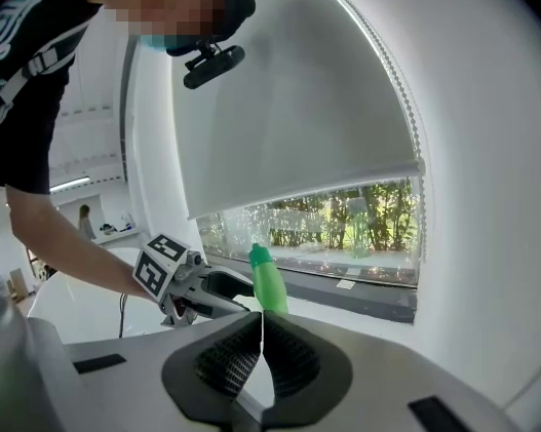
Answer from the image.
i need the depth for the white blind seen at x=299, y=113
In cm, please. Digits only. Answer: 24.2
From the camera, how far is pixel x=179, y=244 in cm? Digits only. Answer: 24.0
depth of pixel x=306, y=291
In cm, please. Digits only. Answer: 41.5
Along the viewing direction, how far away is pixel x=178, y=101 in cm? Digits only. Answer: 57.5
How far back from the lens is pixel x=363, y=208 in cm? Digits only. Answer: 46.9
